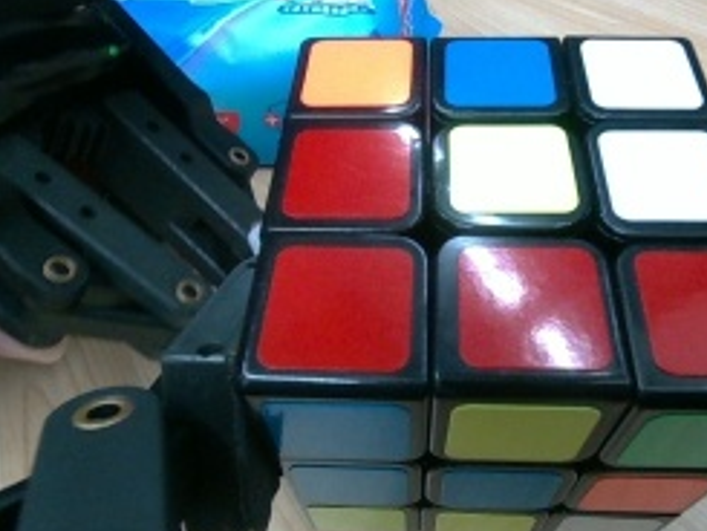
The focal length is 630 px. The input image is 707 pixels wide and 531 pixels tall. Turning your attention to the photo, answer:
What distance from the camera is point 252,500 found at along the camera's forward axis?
6.8 cm

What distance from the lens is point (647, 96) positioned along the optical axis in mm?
69

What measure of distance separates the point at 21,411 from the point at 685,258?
0.214m

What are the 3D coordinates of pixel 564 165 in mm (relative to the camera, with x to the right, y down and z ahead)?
(23, -11, 65)

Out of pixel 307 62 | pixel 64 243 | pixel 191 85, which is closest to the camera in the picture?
pixel 307 62

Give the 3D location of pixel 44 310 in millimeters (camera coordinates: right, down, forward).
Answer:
(-53, 8, 115)

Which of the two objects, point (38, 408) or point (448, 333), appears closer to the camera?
point (448, 333)

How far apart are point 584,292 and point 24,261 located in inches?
3.67

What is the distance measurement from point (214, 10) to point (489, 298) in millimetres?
241

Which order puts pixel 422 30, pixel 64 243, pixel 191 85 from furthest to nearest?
pixel 422 30 > pixel 191 85 > pixel 64 243

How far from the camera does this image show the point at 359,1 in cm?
25.7

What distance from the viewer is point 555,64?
0.247ft

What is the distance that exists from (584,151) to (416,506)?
49 millimetres

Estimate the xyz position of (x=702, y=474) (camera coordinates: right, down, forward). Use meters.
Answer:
(0.037, 0.022, 0.063)

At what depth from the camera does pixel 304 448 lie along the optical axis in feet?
0.213

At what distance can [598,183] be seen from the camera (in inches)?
2.47

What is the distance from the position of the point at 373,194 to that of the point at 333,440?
0.025 m

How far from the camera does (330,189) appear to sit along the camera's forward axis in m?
0.067

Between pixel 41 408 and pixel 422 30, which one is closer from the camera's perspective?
pixel 41 408

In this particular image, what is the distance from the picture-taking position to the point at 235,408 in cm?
6.3

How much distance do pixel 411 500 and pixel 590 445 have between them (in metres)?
0.028

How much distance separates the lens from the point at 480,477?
6.9cm

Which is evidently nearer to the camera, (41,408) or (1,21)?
(1,21)
